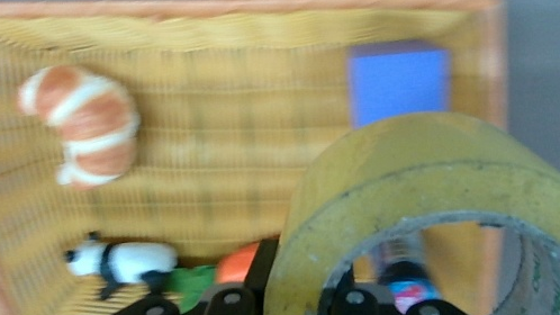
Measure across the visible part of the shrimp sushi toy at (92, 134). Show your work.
True size ≈ 9.4 cm
Opposite edges: (57, 67), (115, 178)
Size in the image = √((115 − 57)² + (178 − 67)²) = 125 px
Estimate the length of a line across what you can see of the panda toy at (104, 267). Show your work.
True size ≈ 8.6 cm
Opposite edges: (67, 263), (166, 275)
Size in the image = √((166 − 67)² + (275 − 263)²) = 100 px
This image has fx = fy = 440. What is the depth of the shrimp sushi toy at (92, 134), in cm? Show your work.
Distance = focal length × true size / size in the image = 440 × 9.4 / 125 = 33.1 cm
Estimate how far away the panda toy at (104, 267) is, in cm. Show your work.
Distance = focal length × true size / size in the image = 440 × 8.6 / 100 = 37.8 cm
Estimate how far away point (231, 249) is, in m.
0.394
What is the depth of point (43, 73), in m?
0.320
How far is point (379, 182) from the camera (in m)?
0.111
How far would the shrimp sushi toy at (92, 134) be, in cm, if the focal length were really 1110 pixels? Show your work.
Distance = focal length × true size / size in the image = 1110 × 9.4 / 125 = 83.5 cm
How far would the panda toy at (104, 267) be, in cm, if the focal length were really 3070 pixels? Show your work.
Distance = focal length × true size / size in the image = 3070 × 8.6 / 100 = 264.0 cm
